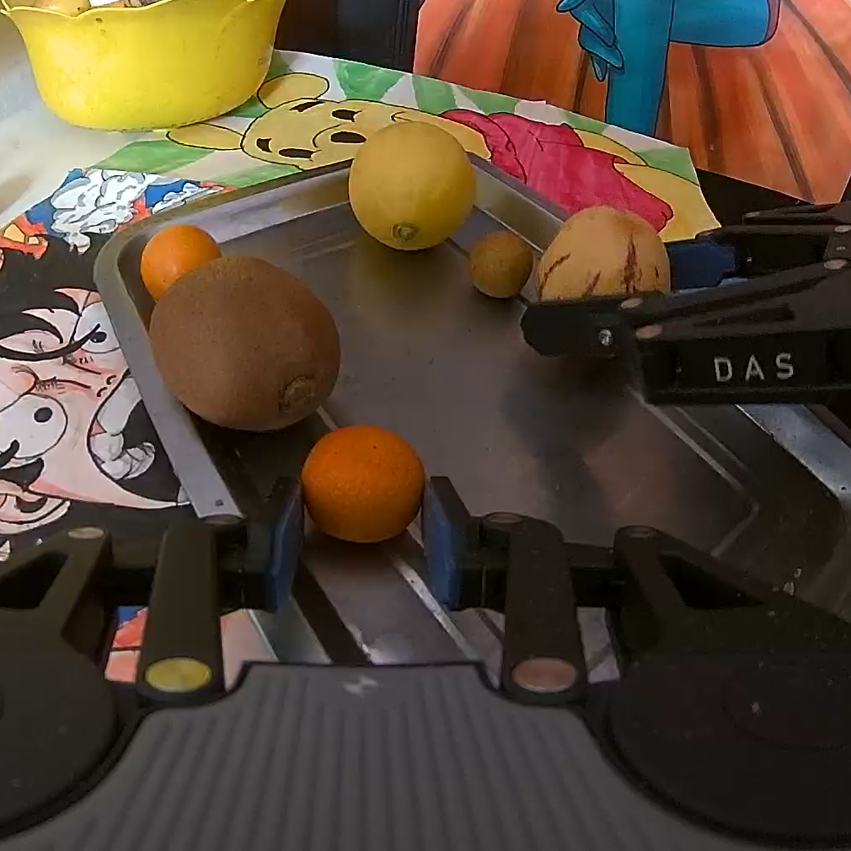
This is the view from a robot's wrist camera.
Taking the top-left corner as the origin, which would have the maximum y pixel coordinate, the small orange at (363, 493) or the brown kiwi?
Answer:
The small orange
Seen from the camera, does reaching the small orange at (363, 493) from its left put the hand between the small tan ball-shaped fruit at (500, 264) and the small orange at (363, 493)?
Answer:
No
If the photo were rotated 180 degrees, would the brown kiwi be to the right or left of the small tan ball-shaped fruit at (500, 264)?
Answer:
Right
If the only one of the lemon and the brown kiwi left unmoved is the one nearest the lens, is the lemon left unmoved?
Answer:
No
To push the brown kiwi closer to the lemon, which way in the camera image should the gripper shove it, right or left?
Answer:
Right
